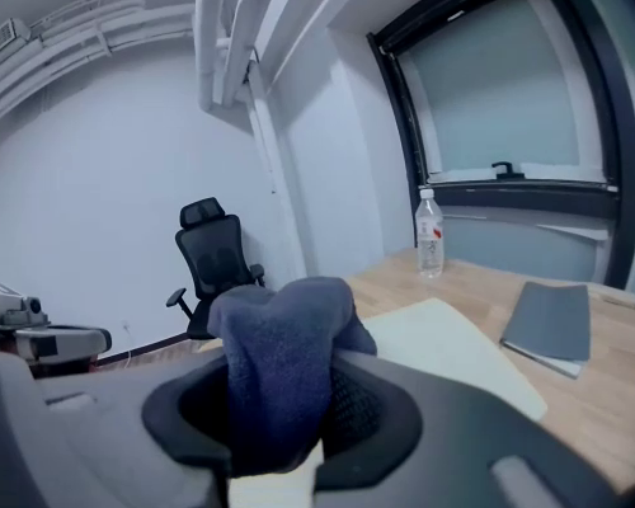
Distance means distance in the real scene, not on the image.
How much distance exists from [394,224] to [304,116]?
85.9cm

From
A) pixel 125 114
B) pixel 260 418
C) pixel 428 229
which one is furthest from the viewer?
pixel 125 114

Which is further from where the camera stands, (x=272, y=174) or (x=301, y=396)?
(x=272, y=174)

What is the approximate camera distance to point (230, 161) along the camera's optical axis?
1.478m

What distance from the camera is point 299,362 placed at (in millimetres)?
79

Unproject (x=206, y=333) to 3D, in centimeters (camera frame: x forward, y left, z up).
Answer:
(92.3, 61.1, -45.6)

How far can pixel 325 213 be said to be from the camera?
1.286 m

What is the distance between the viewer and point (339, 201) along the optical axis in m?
1.102

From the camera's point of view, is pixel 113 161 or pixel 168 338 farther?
pixel 168 338

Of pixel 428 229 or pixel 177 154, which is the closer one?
pixel 428 229

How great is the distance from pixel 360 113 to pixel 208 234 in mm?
1240

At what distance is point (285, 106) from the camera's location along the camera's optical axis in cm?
120.0

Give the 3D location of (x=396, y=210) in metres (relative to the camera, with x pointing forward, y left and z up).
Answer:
(0.920, -0.392, 0.211)

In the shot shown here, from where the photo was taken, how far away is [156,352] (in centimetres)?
133.3

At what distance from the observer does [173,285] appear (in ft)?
4.571

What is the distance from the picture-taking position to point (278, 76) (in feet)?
3.578

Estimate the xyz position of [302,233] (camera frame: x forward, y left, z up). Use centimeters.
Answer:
(162.4, 12.2, 17.8)

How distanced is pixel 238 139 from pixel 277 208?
82.1 centimetres

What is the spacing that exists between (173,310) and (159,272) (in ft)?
1.261

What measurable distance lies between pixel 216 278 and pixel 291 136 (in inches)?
48.22

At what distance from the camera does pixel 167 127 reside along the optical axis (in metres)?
1.143

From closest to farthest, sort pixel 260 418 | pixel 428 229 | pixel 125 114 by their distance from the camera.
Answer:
pixel 260 418
pixel 428 229
pixel 125 114

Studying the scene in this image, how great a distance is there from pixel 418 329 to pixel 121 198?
199.4 centimetres
